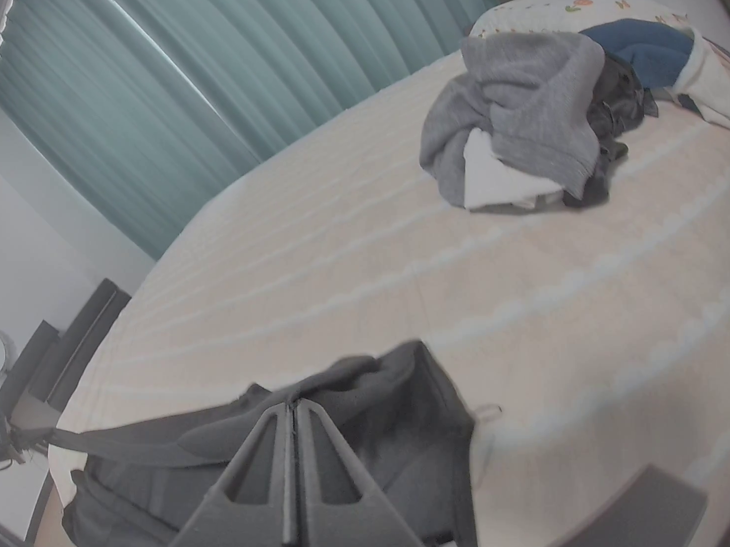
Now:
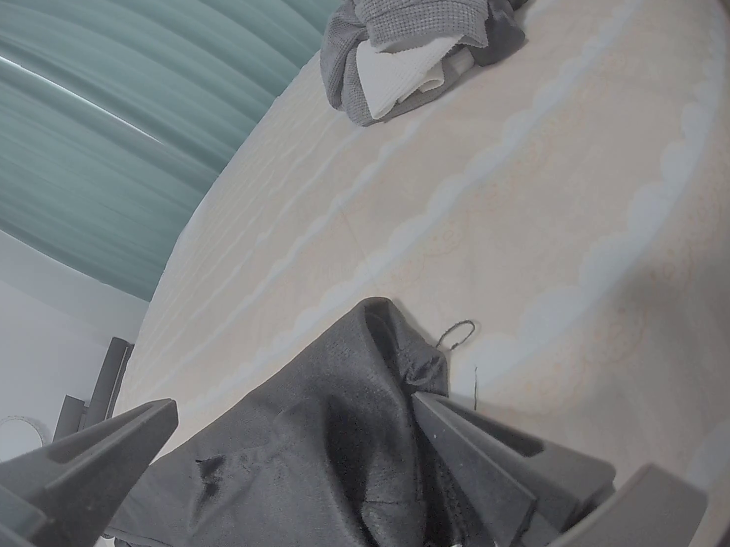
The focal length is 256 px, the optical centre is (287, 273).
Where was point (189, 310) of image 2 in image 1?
[217, 293]
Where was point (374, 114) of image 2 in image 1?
[467, 205]
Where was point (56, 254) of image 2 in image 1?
[76, 181]
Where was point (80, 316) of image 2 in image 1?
[80, 248]
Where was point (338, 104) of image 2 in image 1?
[428, 166]
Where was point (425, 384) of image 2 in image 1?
[458, 437]
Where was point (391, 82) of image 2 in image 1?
[493, 188]
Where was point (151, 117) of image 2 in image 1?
[215, 83]
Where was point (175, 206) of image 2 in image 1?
[208, 174]
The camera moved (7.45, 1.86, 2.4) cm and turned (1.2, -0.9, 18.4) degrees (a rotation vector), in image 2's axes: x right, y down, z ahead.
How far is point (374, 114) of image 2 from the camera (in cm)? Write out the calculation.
Same point in image 1: (467, 205)
Lens distortion: too large to triangulate
Depth ≈ 18.5 cm
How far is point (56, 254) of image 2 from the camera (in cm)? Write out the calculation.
Same point in image 1: (76, 181)
Lens distortion: too large to triangulate
Depth ≈ 184.9 cm
